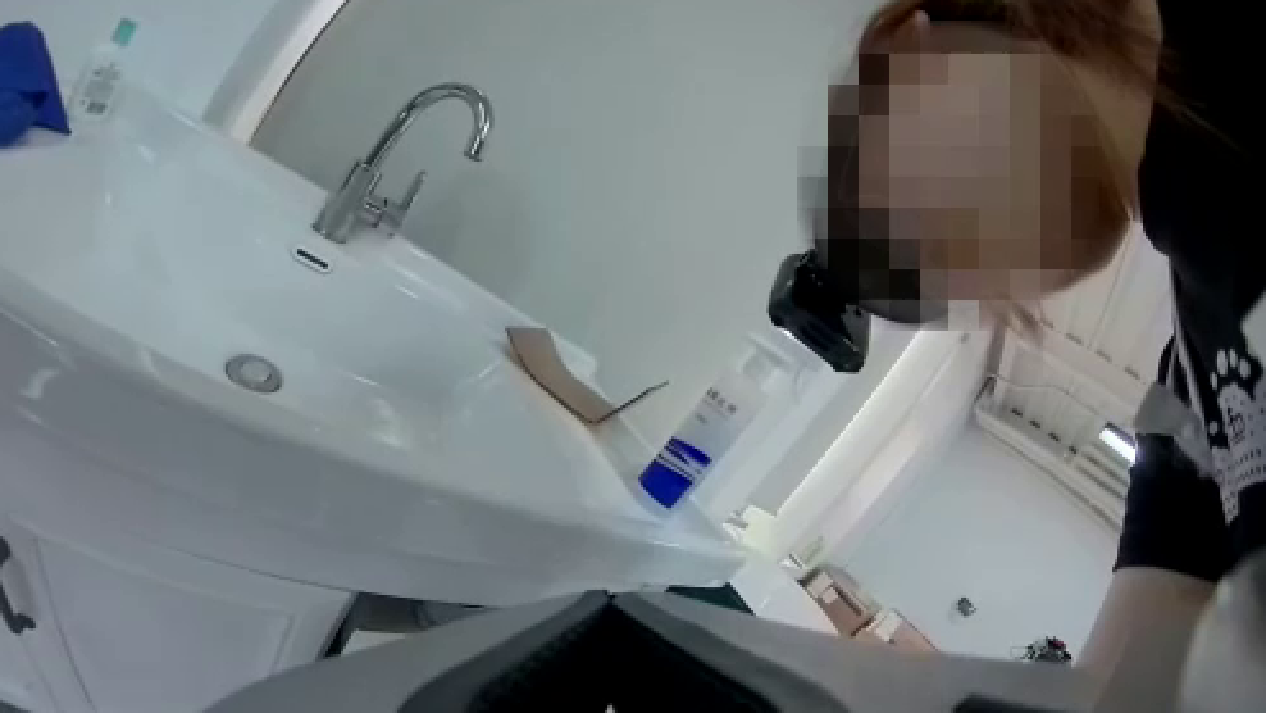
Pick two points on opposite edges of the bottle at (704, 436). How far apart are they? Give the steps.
Actual size ≈ 20.5 cm
Opposite edges: (656, 498), (771, 353)
Apparent size = √((771 − 656)² + (498 − 353)²) = 185 px
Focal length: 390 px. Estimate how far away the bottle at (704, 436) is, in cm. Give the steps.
Distance = focal length × actual size / apparent size = 390 × 20.5 / 185 = 43.2 cm
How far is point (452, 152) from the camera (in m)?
0.620
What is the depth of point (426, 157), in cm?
60.3
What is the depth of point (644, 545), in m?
0.305
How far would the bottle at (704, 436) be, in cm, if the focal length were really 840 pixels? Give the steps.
Distance = focal length × actual size / apparent size = 840 × 20.5 / 185 = 93.1 cm
